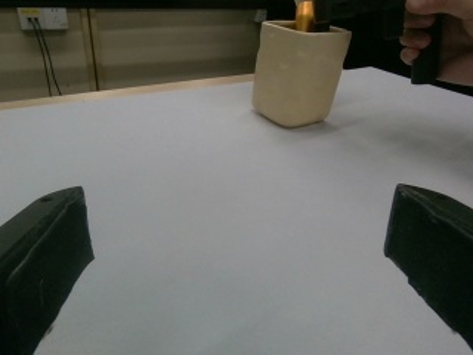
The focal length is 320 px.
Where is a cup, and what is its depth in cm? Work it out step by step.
Pixel: (300, 61)
Opposite edges: (291, 126), (305, 32)
Span in the image = √((305 − 291)² + (126 − 32)²) = 95 px
Real span ≈ 10.2 cm
Distance = focal length × real span / span in the image = 320 × 10.2 / 95 = 34.4 cm
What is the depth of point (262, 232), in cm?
23.5
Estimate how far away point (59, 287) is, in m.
0.07
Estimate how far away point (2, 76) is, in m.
1.25
